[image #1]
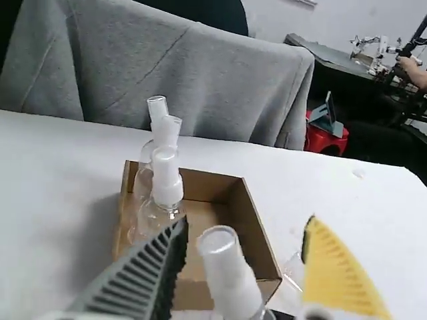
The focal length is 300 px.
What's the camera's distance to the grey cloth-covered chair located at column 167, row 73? roughly 0.449 m
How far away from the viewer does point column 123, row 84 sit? roughly 0.450 m
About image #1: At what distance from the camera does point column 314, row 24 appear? roughly 2.422 m
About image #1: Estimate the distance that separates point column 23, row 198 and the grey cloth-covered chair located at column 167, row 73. roughly 0.252 m
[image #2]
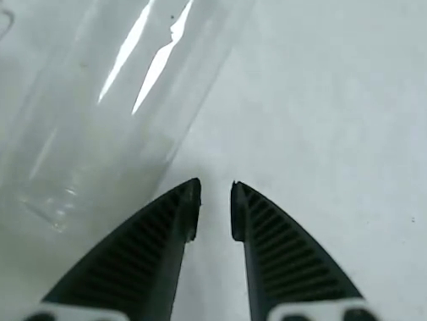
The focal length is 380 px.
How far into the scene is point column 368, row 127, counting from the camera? roughly 0.148 m
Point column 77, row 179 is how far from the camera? roughly 0.138 m
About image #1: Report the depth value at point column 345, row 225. roughly 0.429 m
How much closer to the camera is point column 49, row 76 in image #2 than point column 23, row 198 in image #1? 0.181 m
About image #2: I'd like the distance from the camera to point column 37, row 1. roughly 0.132 m
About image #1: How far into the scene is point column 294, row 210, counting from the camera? roughly 0.424 m
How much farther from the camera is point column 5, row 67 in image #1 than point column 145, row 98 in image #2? 0.288 m
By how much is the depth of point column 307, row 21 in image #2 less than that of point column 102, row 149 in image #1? 0.272 m
